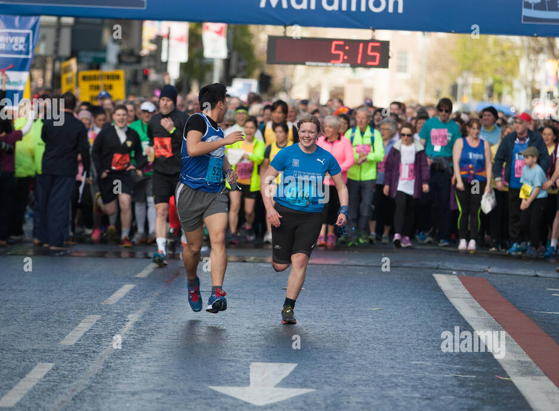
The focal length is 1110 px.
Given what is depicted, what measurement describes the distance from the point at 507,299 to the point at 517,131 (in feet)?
19.1

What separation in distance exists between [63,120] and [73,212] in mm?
2822

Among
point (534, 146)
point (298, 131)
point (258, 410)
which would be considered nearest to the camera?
point (258, 410)

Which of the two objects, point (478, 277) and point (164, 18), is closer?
point (478, 277)

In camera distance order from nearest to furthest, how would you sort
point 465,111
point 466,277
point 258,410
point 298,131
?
point 258,410
point 298,131
point 466,277
point 465,111

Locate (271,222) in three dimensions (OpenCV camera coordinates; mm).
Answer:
(-68, 146, 9673)

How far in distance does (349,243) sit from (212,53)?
2345cm

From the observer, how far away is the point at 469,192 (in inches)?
670

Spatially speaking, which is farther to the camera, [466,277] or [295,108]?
[295,108]

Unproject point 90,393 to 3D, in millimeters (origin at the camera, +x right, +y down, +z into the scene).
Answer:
(-1183, 1176, 6924)

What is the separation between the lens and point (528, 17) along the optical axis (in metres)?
17.5

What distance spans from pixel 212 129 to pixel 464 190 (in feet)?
25.9

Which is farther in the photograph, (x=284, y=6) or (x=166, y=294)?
(x=284, y=6)

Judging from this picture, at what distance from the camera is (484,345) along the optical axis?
29.3 ft

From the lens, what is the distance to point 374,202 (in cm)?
1859

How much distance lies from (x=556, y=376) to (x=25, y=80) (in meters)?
11.9

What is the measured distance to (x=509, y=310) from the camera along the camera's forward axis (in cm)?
1096

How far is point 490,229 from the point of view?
1745 cm

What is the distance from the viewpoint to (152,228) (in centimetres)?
1712

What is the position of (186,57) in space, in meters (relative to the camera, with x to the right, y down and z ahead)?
(-3.05, -4.84, 36.29)

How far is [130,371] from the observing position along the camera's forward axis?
298 inches

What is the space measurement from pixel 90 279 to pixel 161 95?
2701 millimetres

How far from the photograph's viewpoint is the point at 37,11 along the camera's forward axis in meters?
17.5
